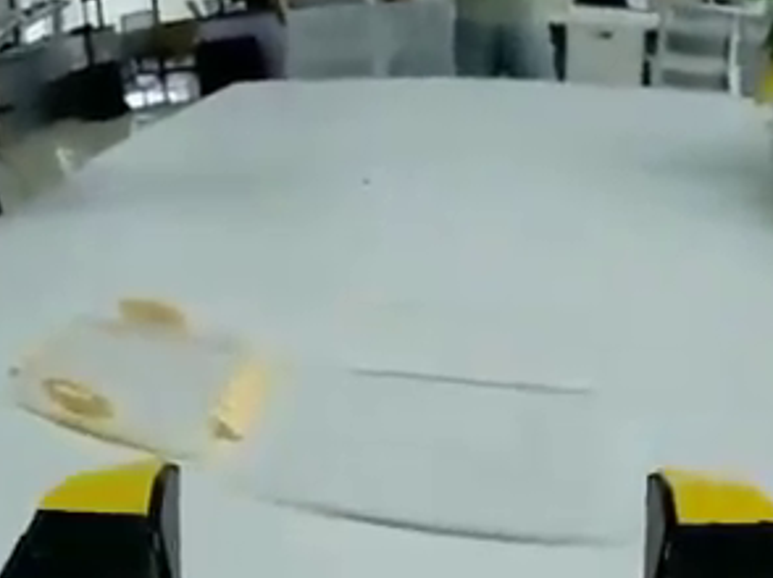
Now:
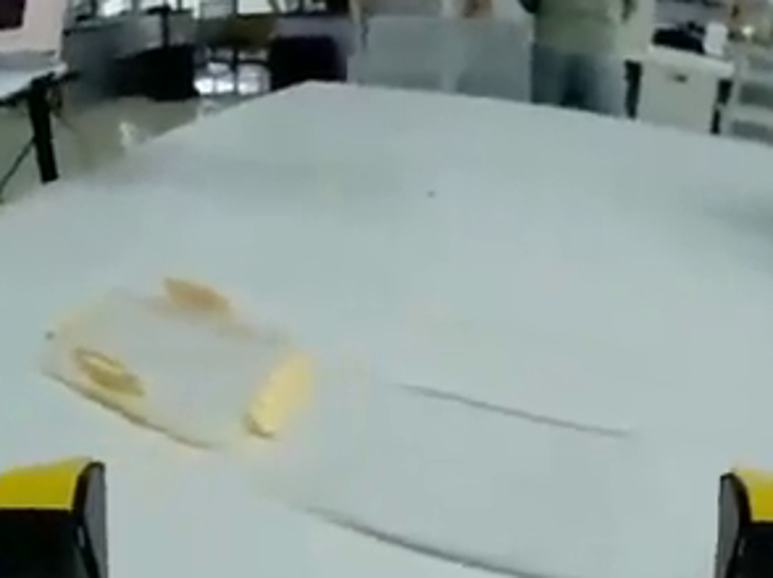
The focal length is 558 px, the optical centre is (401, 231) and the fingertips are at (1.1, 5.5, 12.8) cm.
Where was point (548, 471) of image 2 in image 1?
[506, 436]
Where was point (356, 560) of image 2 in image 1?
[334, 544]
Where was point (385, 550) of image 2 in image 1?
[361, 530]
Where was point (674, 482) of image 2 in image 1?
[630, 433]
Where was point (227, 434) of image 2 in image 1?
[197, 441]
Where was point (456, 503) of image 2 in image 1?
[422, 477]
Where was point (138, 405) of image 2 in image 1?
[109, 426]
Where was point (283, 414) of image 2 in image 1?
[248, 415]
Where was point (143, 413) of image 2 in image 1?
[115, 433]
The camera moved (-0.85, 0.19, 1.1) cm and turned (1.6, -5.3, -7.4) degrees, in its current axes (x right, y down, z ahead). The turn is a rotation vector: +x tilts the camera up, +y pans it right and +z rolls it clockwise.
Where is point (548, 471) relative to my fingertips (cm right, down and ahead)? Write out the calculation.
Match in image 1: (506, 436)
Lens distortion: too large to triangulate
Depth by eye: about 27.2 cm
Right of the camera: about 7.9 cm
Down from the camera: about 12.9 cm
Offset = (right, down, depth) - fingertips = (7.9, 12.9, 27.2) - (1.1, 5.5, 12.8) = (6.8, 7.4, 14.4) cm
Between the fingers? no
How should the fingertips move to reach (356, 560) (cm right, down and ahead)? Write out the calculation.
Match in image 1: (334, 544)
Lens distortion: too large to triangulate
Depth by eye: about 22.0 cm
Right of the camera: about -2.0 cm
Down from the camera: about 14.9 cm
Offset = (right, down, depth) - fingertips = (-2.0, 14.9, 22.0) - (1.1, 5.5, 12.8) = (-3.1, 9.4, 9.2) cm
Between the fingers? no
